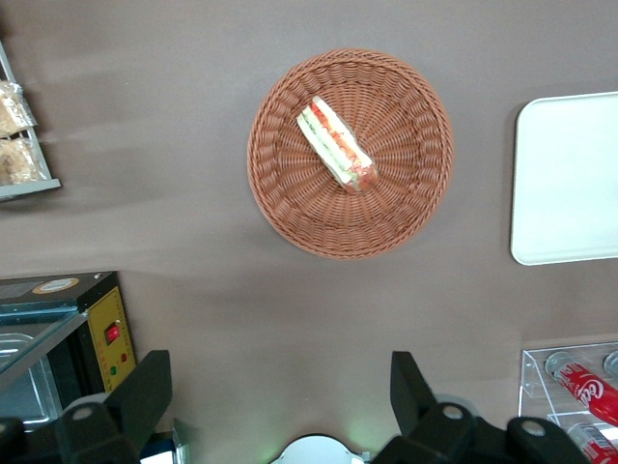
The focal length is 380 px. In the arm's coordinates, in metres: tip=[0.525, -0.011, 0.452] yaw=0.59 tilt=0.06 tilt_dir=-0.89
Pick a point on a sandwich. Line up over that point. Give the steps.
Sandwich: pixel (335, 142)
Where the gripper would land: (300, 208)
Offset right in the picture ≈ 0.048 m
Offset up in the picture ≈ 0.098 m
Picture right, in the arm's axes = (cos(yaw), sin(yaw)) = (cos(0.59), sin(0.59)) = (0.831, 0.556)
Picture up, in the arm's axes = (-sin(yaw), cos(yaw)) = (-0.556, 0.831)
Move = offset right * picture right + offset up * picture up = 0.048 * (0.831, 0.556) + 0.098 * (-0.556, 0.831) = (-0.015, 0.108) m
Target = tip + move = (0.525, -0.011) + (-0.015, 0.108) = (0.510, 0.097) m
Length of the move = sqrt((-0.015)^2 + 0.108^2) = 0.109 m
Lined up before the move (within 0.02 m)? 0.109 >= 0.02, so no
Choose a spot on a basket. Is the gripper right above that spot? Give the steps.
Basket: pixel (290, 193)
Where the gripper would land: (300, 208)
Offset right in the picture ≈ -0.015 m
Offset up in the picture ≈ 0.022 m
Picture right, in the arm's axes = (cos(yaw), sin(yaw)) = (cos(0.59), sin(0.59)) = (0.831, 0.556)
Picture up, in the arm's axes = (-sin(yaw), cos(yaw)) = (-0.556, 0.831)
Move = offset right * picture right + offset up * picture up = -0.015 * (0.831, 0.556) + 0.022 * (-0.556, 0.831) = (-0.025, 0.010) m
Target = tip + move = (0.525, -0.011) + (-0.025, 0.010) = (0.500, -0.001) m
Length of the move = sqrt((-0.025)^2 + 0.010^2) = 0.027 m
Lined up (within 0.02 m)? 0.027 >= 0.02, so no
